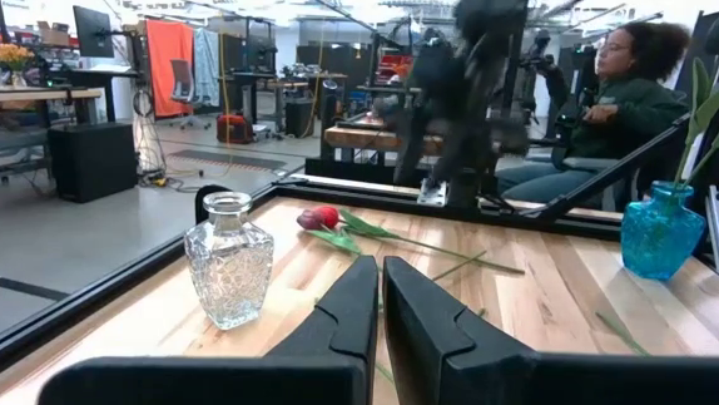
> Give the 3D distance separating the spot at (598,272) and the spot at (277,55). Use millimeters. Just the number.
4723
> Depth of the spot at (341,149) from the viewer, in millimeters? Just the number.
1953
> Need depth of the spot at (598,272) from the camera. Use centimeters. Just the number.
57.9
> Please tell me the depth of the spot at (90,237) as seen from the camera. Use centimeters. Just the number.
256.1
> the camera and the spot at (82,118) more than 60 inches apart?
Yes.
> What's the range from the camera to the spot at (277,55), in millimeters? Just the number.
4739
